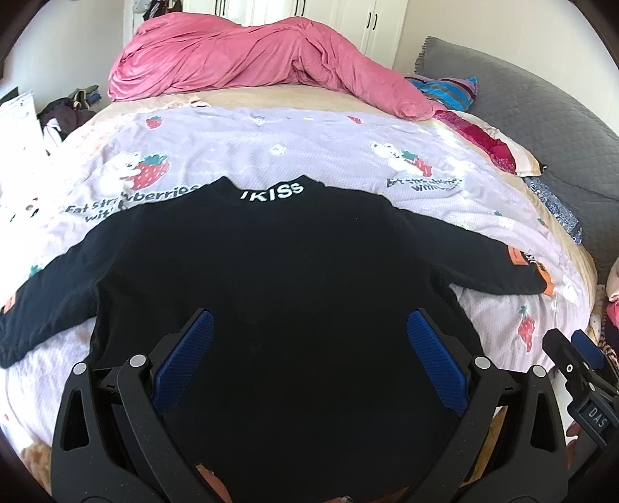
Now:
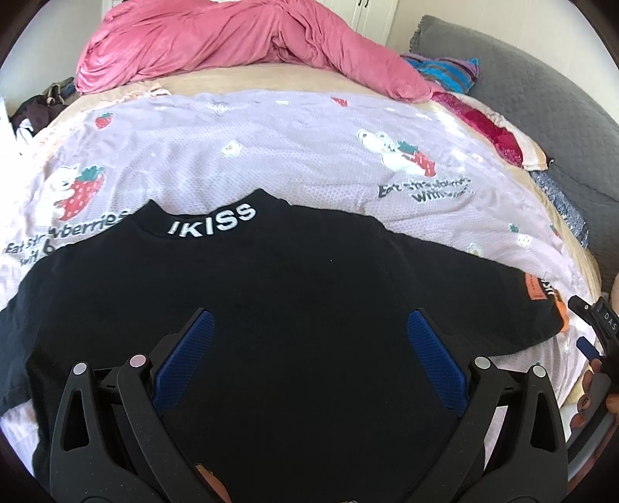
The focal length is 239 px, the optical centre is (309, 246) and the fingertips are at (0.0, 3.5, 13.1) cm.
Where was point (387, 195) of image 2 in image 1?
[393, 186]
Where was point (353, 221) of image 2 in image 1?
[371, 198]
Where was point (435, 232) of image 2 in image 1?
[429, 210]
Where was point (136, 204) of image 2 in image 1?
[205, 181]
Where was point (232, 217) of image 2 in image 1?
[288, 189]
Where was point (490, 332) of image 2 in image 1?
[477, 277]
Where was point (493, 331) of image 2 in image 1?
[480, 277]
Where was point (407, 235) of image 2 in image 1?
[409, 211]
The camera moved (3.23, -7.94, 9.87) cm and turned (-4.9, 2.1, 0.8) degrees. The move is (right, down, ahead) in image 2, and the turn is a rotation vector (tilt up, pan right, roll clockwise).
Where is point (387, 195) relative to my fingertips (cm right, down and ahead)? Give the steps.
Same point in image 1: (393, 186)
Lens distortion: too large to triangulate
Depth ≈ 30.1 cm
Right of the camera ≈ 10.4 cm
Down from the camera ≈ -6.7 cm
Offset = (right, down, depth) - fingertips = (10.4, -6.7, 30.1) - (0.0, 3.5, 13.1) = (10.4, -10.2, 17.0) cm
Between the fingers? no
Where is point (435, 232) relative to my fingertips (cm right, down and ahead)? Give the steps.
Same point in image 1: (429, 210)
Lens distortion: too large to triangulate
Depth ≈ 27.8 cm
Right of the camera ≈ 16.3 cm
Down from the camera ≈ -1.9 cm
Offset = (right, down, depth) - fingertips = (16.3, -1.9, 27.8) - (0.0, 3.5, 13.1) = (16.3, -5.4, 14.7) cm
Between the fingers? no
